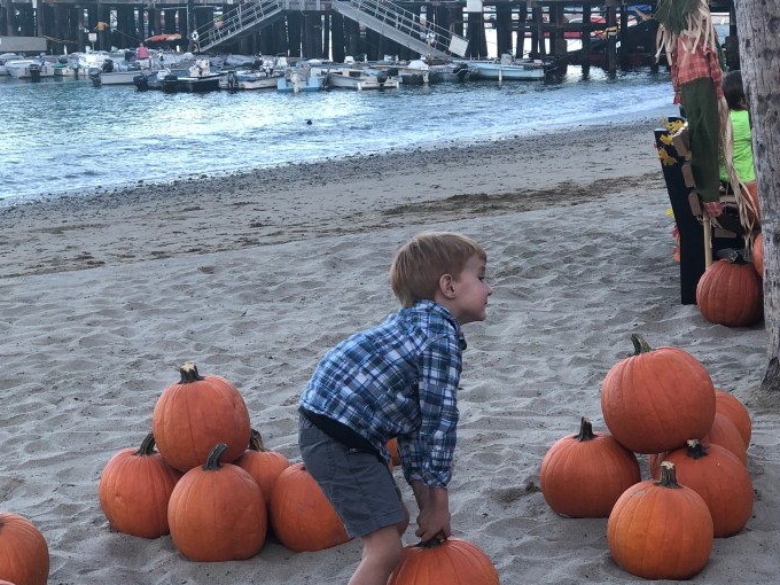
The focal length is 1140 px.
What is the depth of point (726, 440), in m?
4.723
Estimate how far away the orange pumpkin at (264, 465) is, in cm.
472.7
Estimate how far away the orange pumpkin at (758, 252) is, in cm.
663.7
